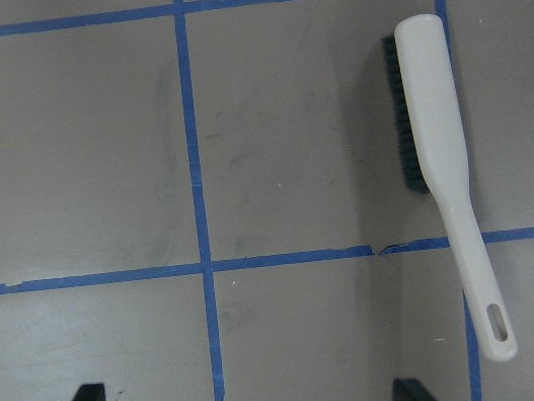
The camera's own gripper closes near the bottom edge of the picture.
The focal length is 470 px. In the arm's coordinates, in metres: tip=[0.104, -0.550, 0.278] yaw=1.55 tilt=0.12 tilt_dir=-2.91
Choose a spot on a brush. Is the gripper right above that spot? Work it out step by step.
Brush: at (417, 63)
Where the gripper would land: (235, 291)
Gap right in the image: about 0.149 m
Gap up in the image: about 0.189 m
Image right, in the arm's axes = (cos(yaw), sin(yaw)) = (cos(1.55), sin(1.55)) = (0.021, 1.000)
Image up, in the arm's axes = (-sin(yaw), cos(yaw)) = (-1.000, 0.021)
Move = gap right * image right + gap up * image up = 0.149 * (0.021, 1.000) + 0.189 * (-1.000, 0.021) = (-0.186, 0.153) m
New position = tip + move = (0.104, -0.550) + (-0.186, 0.153) = (-0.082, -0.397) m
Distance to move = sqrt((-0.186)^2 + 0.153^2) = 0.241 m
Lined up (within 0.02 m)? 0.241 >= 0.02, so no
